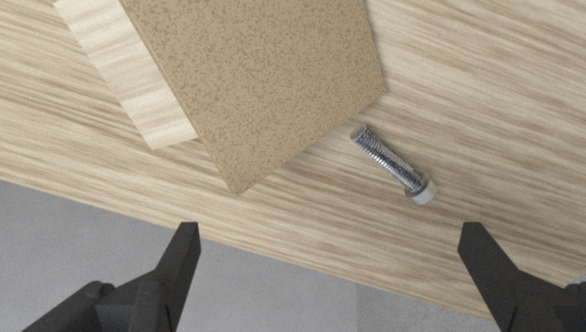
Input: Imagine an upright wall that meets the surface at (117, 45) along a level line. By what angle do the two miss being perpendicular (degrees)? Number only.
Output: 0
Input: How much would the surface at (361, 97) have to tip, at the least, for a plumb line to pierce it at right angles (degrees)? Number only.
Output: 39
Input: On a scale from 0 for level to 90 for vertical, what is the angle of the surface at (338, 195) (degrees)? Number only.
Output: 0
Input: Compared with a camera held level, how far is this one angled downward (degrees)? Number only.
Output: 52
